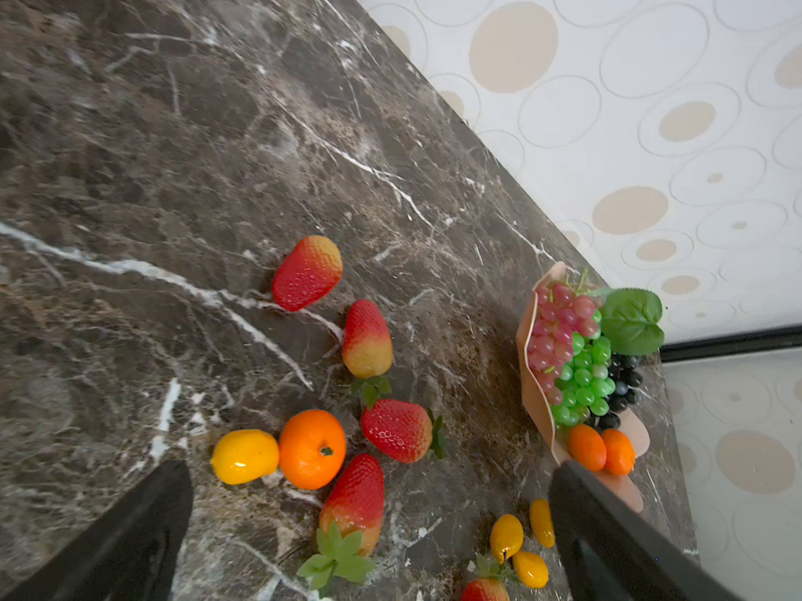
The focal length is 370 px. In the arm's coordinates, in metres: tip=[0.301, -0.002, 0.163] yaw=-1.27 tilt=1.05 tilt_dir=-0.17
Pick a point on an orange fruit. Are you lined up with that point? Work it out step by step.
Orange fruit: pixel (313, 434)
Going straight down, the gripper lands at: (190, 465)
Error right in the image ≈ 0.060 m
Error up in the image ≈ 0.015 m
Image right, in the arm's axes = (cos(yaw), sin(yaw)) = (cos(-1.27), sin(-1.27)) = (0.296, -0.955)
Image up, in the arm's axes = (-sin(yaw), cos(yaw)) = (0.955, 0.296)
Move = error right · image right + error up · image up = 0.060 · (0.296, -0.955) + 0.015 · (0.955, 0.296) = (0.032, -0.053) m
Goal = tip + move = (0.301, -0.002) + (0.032, -0.053) = (0.333, -0.055) m
Distance to move = √(0.032² + (-0.053)²) = 0.062 m
Lined up (within 0.02 m)? 0.062 ≥ 0.02, so no
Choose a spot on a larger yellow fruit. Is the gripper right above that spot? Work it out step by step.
Larger yellow fruit: pixel (247, 450)
Going straight down, the gripper lands at: (190, 465)
Error right in the image ≈ 0.023 m
Error up in the image ≈ 0.006 m
Image right, in the arm's axes = (cos(yaw), sin(yaw)) = (cos(-1.27), sin(-1.27)) = (0.296, -0.955)
Image up, in the arm's axes = (-sin(yaw), cos(yaw)) = (0.955, 0.296)
Move = error right · image right + error up · image up = 0.023 · (0.296, -0.955) + 0.006 · (0.955, 0.296) = (0.013, -0.020) m
Goal = tip + move = (0.301, -0.002) + (0.013, -0.020) = (0.314, -0.022) m
Distance to move = √(0.013² + (-0.020)²) = 0.024 m
Lined up (within 0.02 m)? 0.024 ≥ 0.02, so no
